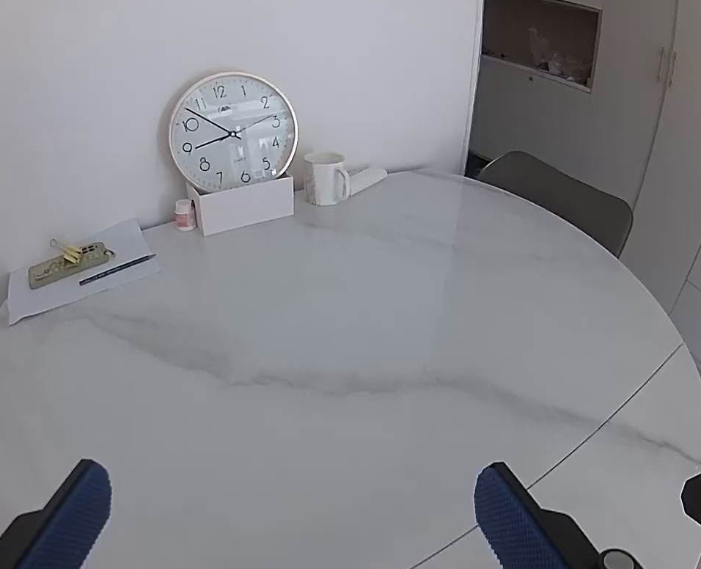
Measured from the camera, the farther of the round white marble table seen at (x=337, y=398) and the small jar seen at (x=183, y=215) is the small jar.
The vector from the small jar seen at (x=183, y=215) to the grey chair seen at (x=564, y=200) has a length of 0.921 m.
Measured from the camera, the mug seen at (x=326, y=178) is 0.941 m away.
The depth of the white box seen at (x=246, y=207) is 0.864 m.
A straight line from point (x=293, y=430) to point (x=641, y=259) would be 2.207 m long.
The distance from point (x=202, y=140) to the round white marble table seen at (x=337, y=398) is 0.584 m.
